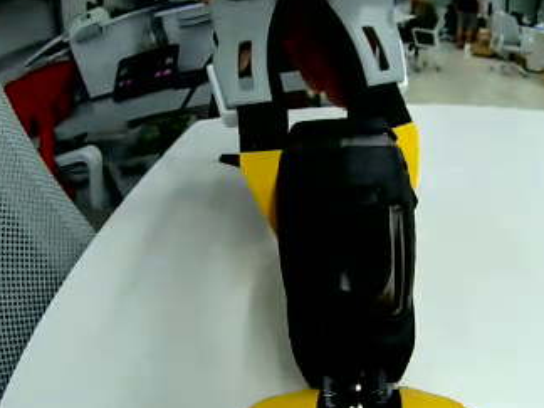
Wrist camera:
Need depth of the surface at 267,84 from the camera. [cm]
16.3
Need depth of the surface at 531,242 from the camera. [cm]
18.3
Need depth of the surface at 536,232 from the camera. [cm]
19.1
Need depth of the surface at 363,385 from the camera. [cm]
11.2
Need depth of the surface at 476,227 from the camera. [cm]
20.9
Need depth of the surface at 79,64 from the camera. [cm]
116.0
